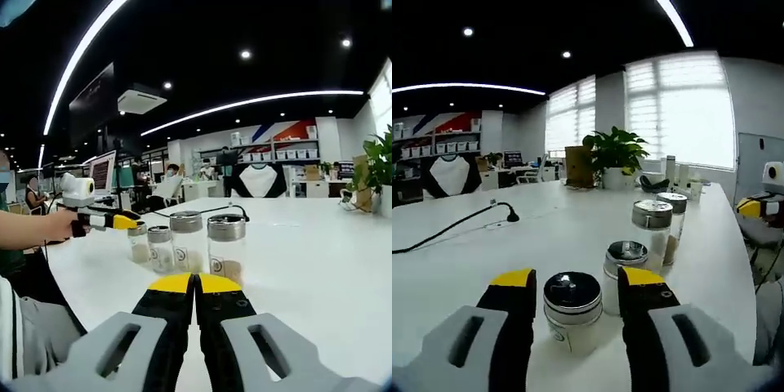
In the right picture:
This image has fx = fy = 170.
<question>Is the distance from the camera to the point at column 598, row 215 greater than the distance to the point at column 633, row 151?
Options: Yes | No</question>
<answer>No</answer>
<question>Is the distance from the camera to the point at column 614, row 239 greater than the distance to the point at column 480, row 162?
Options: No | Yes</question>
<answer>No</answer>
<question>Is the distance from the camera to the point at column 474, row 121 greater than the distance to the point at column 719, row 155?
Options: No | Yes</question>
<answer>Yes</answer>
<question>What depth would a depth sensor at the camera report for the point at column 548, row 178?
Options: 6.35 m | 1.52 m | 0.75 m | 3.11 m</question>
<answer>3.11 m</answer>
